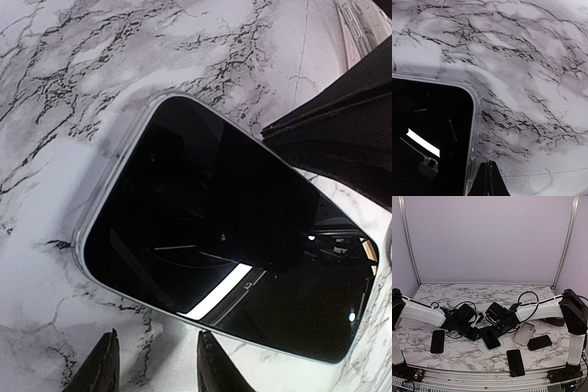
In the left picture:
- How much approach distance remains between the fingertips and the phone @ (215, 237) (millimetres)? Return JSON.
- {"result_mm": 19}
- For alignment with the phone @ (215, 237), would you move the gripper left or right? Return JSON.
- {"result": "right"}
